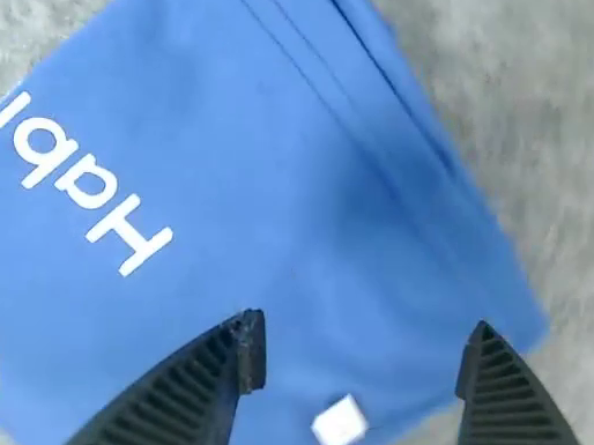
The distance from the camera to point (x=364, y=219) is 0.165 meters.
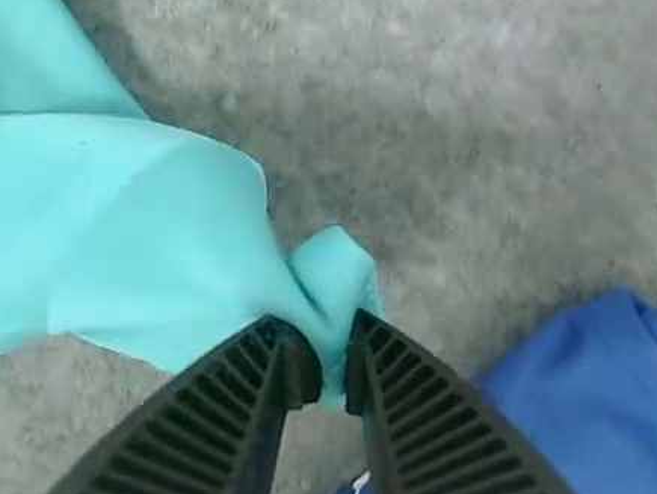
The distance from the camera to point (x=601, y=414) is 0.280 meters.
